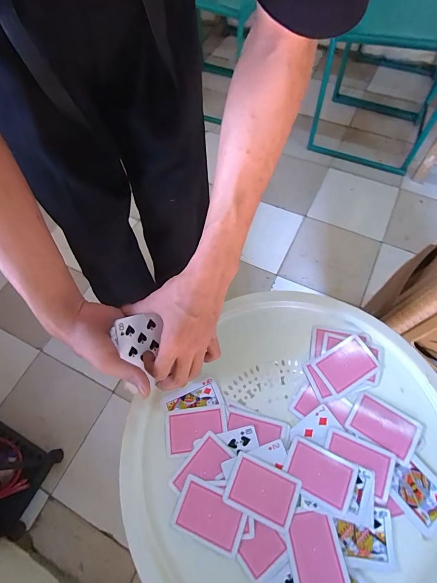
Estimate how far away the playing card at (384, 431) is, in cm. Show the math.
Edge pixels: (353, 407), (417, 445)
Actual size ~ 10.2 cm
Size in pixels = sqrt((417 - 353)**2 + (445 - 407)**2) = 74 px
Focal length ~ 310 px
Depth = focal length * actual size / size in pixels = 310 * 10.2 / 74 = 42.7 cm
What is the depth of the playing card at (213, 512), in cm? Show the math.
Edge pixels: (179, 498), (242, 535)
Actual size ~ 9.1 cm
Size in pixels = sqrt((242 - 179)**2 + (535 - 498)**2) = 73 px
Depth = focal length * actual size / size in pixels = 310 * 9.1 / 73 = 38.6 cm
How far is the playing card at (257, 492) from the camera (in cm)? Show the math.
Edge pixels: (230, 475), (295, 507)
Actual size ~ 9.2 cm
Size in pixels = sqrt((295 - 230)**2 + (507 - 475)**2) = 72 px
Depth = focal length * actual size / size in pixels = 310 * 9.2 / 72 = 39.6 cm
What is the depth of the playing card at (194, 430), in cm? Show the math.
Edge pixels: (167, 430), (223, 430)
Actual size ~ 7.8 cm
Size in pixels = 223 - 167 = 56 px
Depth = focal length * actual size / size in pixels = 310 * 7.8 / 56 = 43.2 cm
